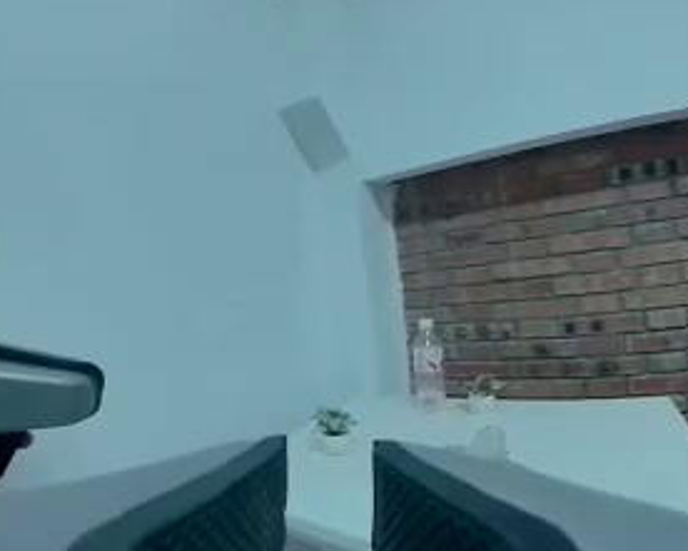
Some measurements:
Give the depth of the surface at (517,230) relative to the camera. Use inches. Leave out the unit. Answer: 41.5
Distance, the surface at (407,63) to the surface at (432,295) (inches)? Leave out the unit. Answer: 28.9
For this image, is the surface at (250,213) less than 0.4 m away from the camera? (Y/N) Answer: N
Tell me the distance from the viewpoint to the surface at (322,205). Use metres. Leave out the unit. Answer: 1.171
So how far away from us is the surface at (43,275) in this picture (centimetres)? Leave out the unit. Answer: 51.1
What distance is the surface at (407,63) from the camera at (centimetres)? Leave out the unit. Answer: 107.0
